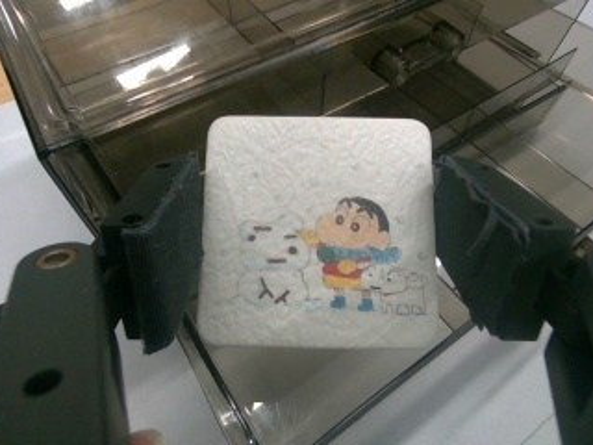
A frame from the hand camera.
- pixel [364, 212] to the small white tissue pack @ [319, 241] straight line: 1.2 cm.
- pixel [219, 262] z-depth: 8.7 cm.
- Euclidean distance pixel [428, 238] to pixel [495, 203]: 1.8 cm.
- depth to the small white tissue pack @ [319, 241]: 8.7 cm.
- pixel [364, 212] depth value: 8.9 cm.
